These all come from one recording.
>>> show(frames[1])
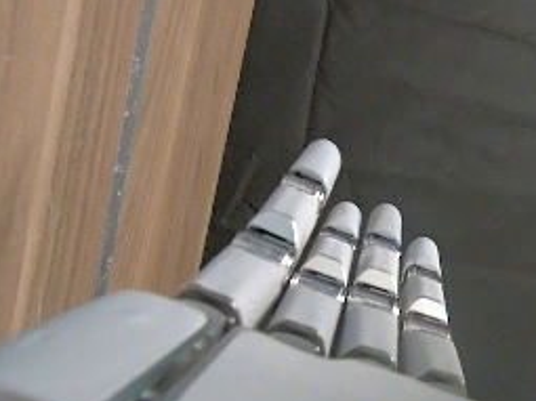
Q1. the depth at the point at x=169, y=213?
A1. Somewhere near 0.489 m.

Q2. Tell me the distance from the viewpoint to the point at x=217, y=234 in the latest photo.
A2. I'd say 0.657 m.

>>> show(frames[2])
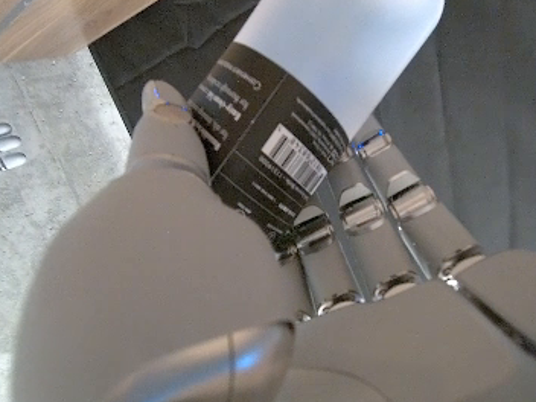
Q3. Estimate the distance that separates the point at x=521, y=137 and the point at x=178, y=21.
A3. About 0.719 m apart.

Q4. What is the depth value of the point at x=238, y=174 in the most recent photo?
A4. I'd say 0.105 m.

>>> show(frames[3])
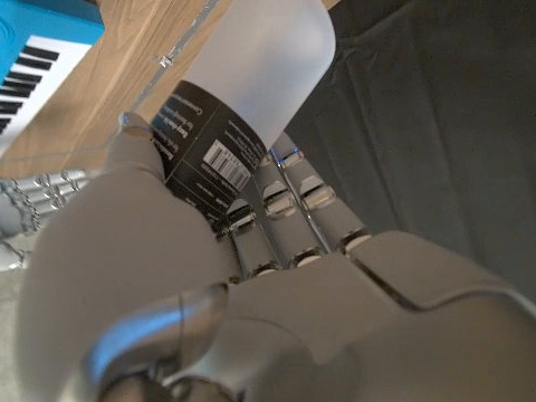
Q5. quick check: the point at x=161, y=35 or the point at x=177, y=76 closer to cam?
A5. The point at x=161, y=35 is the nearer one.

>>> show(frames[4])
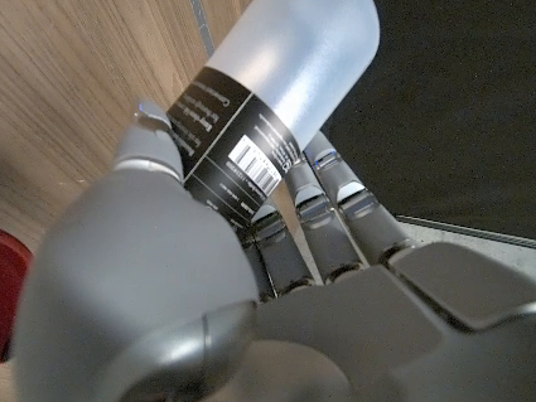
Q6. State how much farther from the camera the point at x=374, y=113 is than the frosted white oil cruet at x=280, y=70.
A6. Around 0.605 m, I think.

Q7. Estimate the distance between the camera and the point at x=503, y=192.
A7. 0.759 m or so.

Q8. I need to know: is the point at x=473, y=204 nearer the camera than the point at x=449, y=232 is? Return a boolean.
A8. true

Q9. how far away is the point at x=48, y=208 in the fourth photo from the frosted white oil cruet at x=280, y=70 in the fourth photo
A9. It comes to 0.248 m.

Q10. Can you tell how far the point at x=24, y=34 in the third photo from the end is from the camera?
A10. Its depth is about 0.776 m.

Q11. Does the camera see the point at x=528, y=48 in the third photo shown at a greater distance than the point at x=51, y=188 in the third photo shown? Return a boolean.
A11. true

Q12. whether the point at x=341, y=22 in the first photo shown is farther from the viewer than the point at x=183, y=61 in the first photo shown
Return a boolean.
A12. true

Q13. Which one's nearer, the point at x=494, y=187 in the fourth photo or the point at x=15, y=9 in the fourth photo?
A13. The point at x=15, y=9 in the fourth photo is the nearer one.

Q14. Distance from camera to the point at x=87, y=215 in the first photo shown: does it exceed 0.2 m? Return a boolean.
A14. true

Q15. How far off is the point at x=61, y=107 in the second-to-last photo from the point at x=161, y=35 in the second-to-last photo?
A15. The distance is about 0.240 m.

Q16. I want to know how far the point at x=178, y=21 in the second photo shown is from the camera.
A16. Roughly 0.804 m from the viewpoint.

